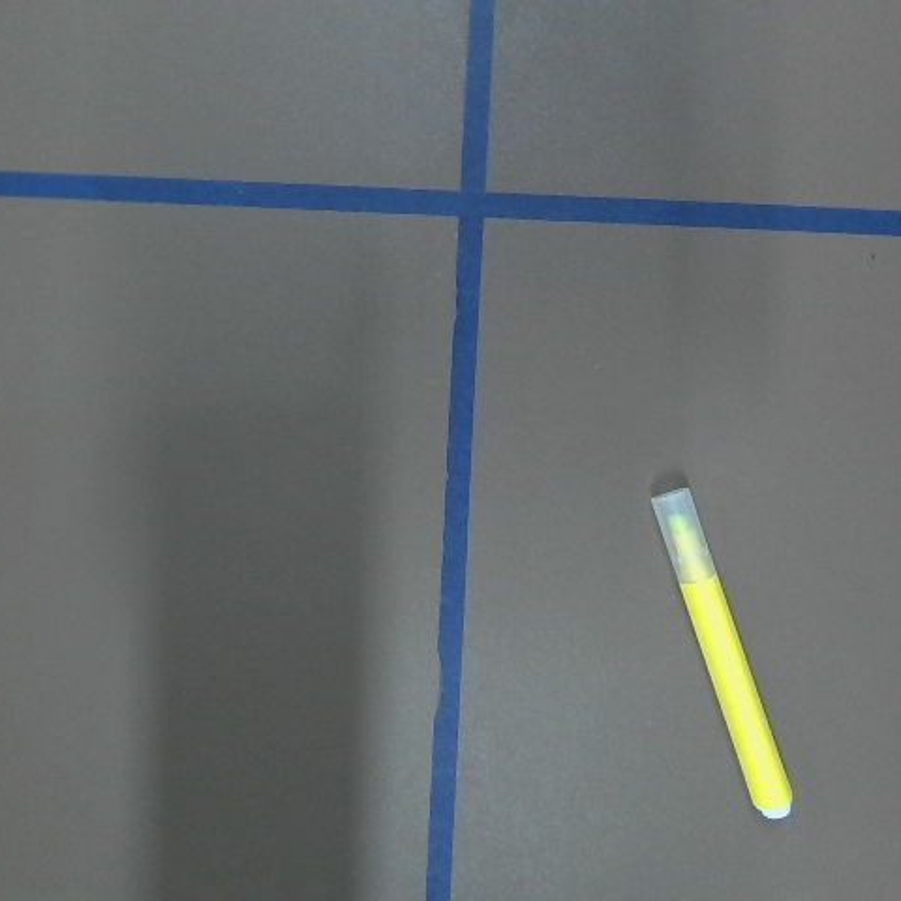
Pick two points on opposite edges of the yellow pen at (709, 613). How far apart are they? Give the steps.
Physical span ≈ 13.7 cm
Endpoints: (668, 492), (779, 817)
Apparent span = √((779 − 668)² + (817 − 492)²) = 343 px
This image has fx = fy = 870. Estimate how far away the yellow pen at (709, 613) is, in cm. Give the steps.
Depth = focal length × physical span / apparent span = 870 × 13.7 / 343 = 34.7 cm
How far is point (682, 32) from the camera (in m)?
0.342
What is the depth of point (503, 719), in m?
0.350
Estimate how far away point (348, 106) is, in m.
0.345
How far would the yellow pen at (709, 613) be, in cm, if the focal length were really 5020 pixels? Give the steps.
Depth = focal length × physical span / apparent span = 5020 × 13.7 / 343 = 200.5 cm
